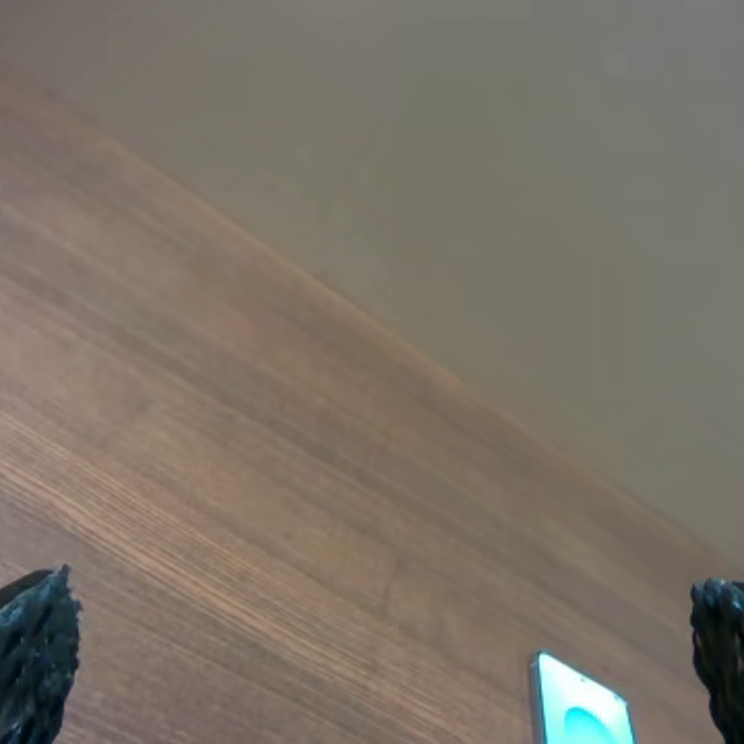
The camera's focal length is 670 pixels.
Does the phone appear on the left or right relative to the tool tip? Right.
Wrist camera view: which way, up or down, to aim the gripper at the phone? Down.
